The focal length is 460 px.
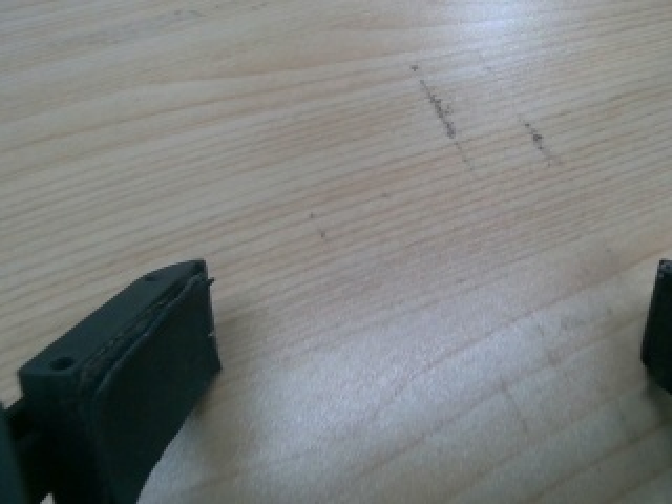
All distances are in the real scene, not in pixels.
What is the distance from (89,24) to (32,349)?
4.26 inches

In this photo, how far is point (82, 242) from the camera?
0.117 meters

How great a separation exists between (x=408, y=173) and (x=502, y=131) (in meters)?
0.030

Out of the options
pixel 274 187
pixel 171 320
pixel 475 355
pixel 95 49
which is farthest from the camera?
pixel 95 49

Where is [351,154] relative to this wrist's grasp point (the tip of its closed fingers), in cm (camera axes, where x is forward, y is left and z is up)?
(1.0, 1.6, 3.4)

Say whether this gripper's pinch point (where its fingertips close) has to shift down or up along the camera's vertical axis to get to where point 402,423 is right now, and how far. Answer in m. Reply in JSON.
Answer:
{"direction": "down", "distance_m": 0.027}

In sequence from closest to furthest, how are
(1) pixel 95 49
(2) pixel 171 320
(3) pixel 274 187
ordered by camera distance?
(2) pixel 171 320 < (3) pixel 274 187 < (1) pixel 95 49

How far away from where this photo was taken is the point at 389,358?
97mm

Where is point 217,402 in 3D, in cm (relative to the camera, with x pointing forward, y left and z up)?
(9.7, 2.4, -3.1)

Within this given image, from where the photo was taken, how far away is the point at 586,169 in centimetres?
11.3

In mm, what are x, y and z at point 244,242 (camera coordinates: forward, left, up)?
(113, 22, 2)

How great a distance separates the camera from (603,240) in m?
0.104

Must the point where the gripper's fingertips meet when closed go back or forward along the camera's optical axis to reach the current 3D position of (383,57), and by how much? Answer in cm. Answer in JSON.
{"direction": "forward", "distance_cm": 2.5}

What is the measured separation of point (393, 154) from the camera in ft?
0.396

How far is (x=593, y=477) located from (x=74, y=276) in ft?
0.396

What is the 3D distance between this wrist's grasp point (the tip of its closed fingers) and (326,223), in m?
0.027

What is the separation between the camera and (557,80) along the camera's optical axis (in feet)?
0.417

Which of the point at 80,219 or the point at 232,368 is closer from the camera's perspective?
the point at 232,368

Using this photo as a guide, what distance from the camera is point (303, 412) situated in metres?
0.094

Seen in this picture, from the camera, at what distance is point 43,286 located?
113mm

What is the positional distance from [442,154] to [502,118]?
0.021 meters

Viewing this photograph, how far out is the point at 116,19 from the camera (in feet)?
0.507

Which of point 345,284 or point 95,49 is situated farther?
point 95,49

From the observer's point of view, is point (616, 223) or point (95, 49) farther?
point (95, 49)

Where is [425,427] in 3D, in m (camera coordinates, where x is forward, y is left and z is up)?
(0.090, -0.018, -0.035)

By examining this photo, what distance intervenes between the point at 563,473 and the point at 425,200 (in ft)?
0.219

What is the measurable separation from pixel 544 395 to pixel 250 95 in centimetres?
11.0
